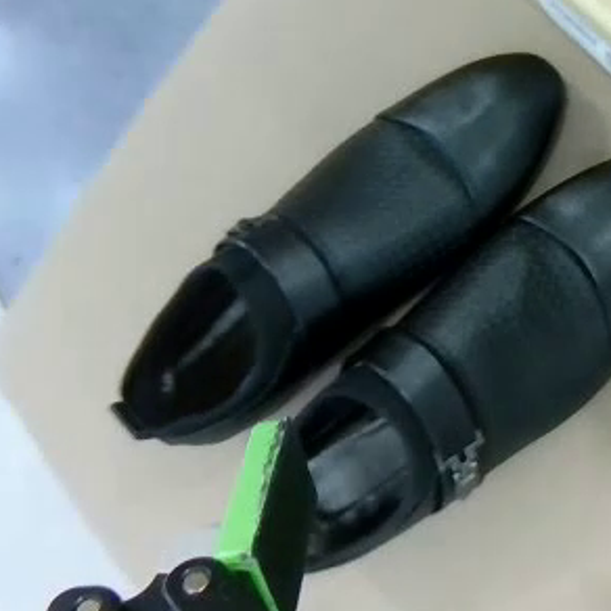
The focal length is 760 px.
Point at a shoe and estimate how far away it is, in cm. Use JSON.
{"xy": [423, 183], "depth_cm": 34.8}
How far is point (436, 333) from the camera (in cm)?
32.3
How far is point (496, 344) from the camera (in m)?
0.322
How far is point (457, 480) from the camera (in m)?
0.319
